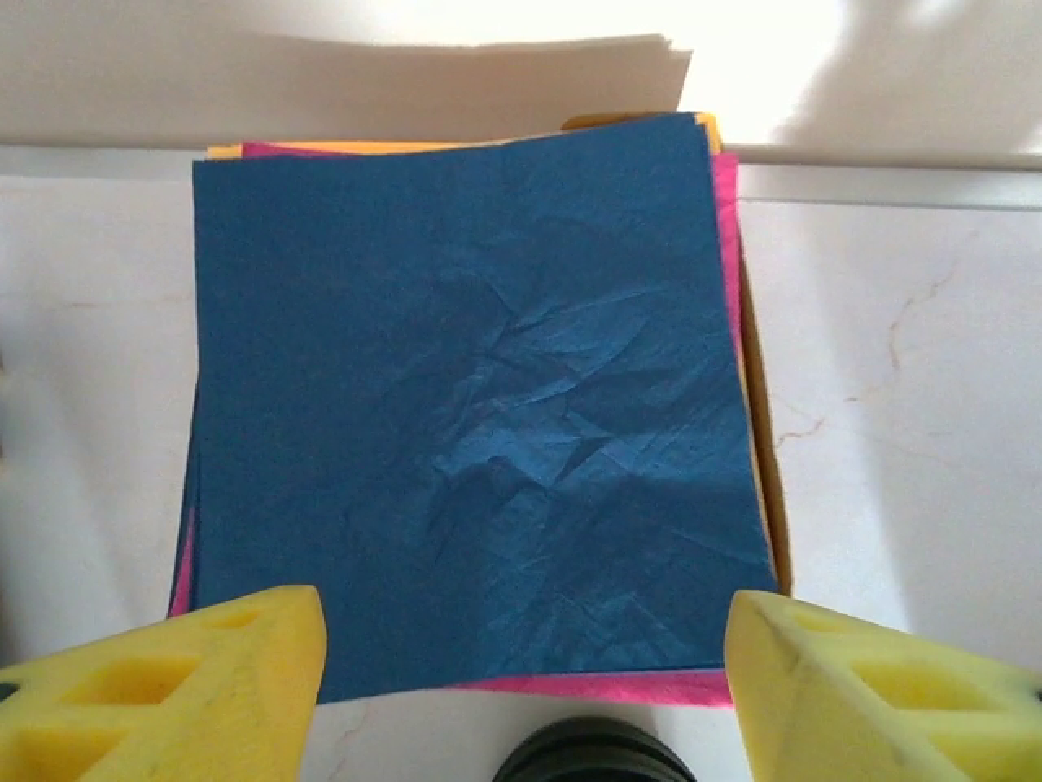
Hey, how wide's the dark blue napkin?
Roughly 7.7 inches.

